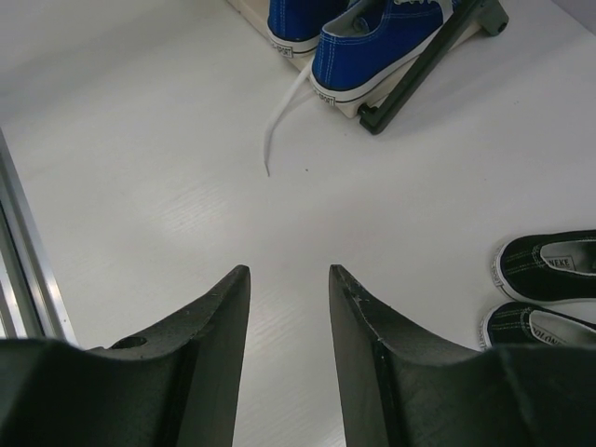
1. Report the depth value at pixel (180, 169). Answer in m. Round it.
Close to 0.42m.
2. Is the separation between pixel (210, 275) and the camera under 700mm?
Yep.
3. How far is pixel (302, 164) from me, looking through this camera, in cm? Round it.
The camera is 41cm from pixel (302, 164).
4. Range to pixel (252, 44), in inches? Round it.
I'd say 19in.
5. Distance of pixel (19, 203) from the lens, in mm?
The camera is 416mm from pixel (19, 203).
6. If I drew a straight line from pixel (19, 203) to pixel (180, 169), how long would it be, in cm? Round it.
Best guess: 19cm.
